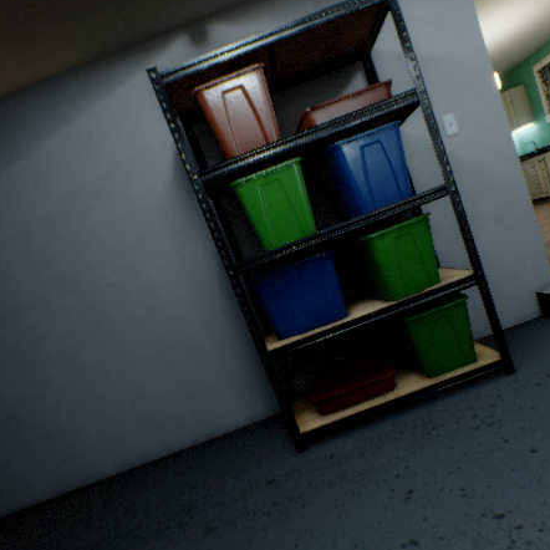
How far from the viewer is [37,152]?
102 inches

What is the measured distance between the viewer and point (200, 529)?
1694mm

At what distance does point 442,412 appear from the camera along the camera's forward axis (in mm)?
1866

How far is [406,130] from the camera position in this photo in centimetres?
253

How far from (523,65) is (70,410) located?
8.74 metres

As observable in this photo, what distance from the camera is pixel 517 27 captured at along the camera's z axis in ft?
17.5

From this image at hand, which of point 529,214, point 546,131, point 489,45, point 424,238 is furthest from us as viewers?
point 546,131

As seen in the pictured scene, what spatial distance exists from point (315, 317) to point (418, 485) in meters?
0.92

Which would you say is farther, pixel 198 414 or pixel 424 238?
pixel 198 414

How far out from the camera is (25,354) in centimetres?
266

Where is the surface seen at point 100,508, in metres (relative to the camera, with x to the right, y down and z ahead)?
(-1.00, 1.35, 2.27)

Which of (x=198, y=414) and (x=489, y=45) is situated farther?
(x=489, y=45)

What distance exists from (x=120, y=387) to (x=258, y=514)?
1.42m

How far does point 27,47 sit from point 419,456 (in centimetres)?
280

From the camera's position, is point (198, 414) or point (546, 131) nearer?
point (198, 414)

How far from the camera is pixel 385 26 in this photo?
250 cm

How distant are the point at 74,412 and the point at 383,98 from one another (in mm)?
2678

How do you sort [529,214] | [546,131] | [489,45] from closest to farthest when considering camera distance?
[529,214] < [489,45] < [546,131]

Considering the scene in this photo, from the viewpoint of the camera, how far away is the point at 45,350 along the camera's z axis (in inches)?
104

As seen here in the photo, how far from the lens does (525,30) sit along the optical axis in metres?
5.56

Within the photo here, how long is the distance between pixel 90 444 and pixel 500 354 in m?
2.61

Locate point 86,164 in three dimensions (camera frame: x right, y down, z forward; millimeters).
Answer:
(-1161, -673, 2584)

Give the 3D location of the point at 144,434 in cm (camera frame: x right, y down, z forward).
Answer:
(-87, 109, 267)
